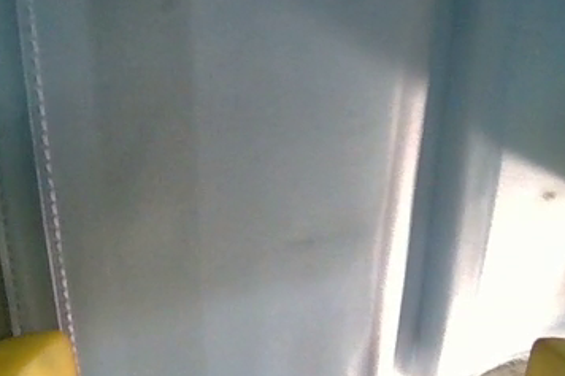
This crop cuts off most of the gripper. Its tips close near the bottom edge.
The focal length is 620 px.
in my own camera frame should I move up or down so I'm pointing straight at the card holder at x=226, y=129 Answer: Move the hand up.
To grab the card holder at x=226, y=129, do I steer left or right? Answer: Left, no doubt.
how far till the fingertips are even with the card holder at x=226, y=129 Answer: 1.3cm or so.
